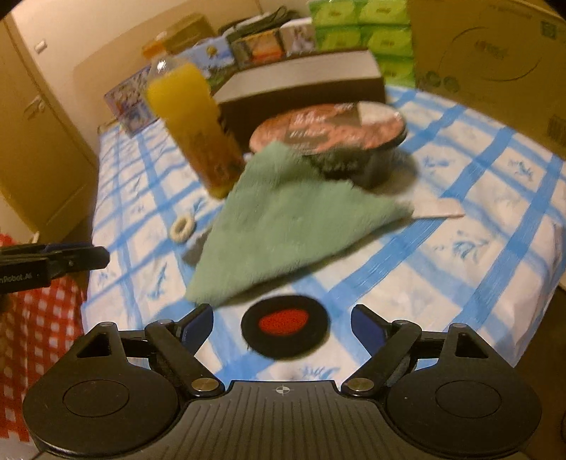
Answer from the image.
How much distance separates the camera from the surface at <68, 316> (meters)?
0.589 meters.

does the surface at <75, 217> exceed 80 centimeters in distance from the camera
yep

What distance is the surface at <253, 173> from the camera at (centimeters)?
Maybe 30.8 centimeters.

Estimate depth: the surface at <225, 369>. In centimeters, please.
About 25.1 centimeters.

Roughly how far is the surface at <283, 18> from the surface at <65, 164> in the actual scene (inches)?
I get 68.3 inches.

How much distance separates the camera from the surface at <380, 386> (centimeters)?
Estimated at 6.1 centimeters.

